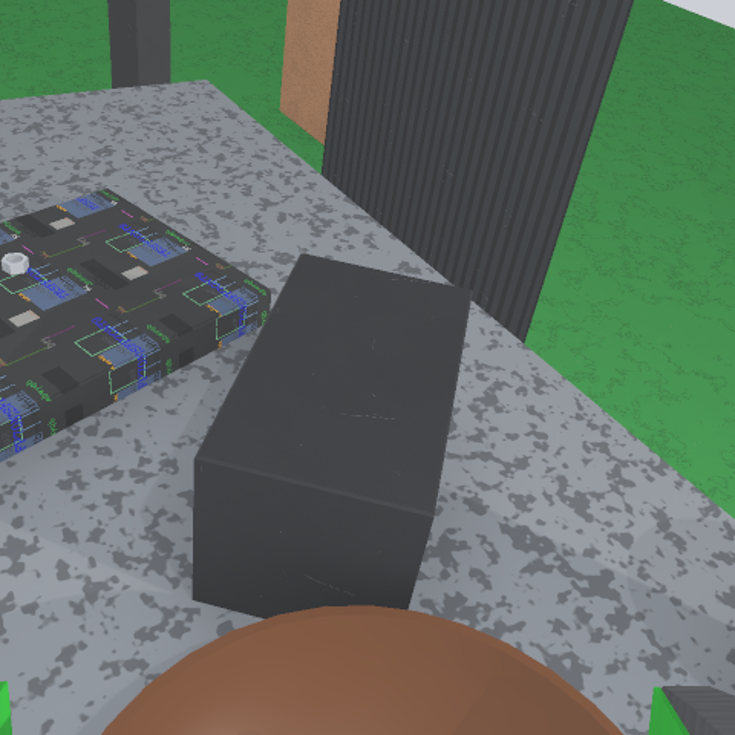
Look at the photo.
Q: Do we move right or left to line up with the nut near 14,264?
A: left
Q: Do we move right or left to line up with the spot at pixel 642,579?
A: right
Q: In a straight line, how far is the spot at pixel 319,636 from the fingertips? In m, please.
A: around 0.140 m
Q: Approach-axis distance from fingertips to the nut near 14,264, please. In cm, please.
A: around 28.1 cm
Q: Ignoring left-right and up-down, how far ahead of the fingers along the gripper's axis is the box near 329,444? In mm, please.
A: around 145 mm
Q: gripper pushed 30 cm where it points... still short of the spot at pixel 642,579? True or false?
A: false
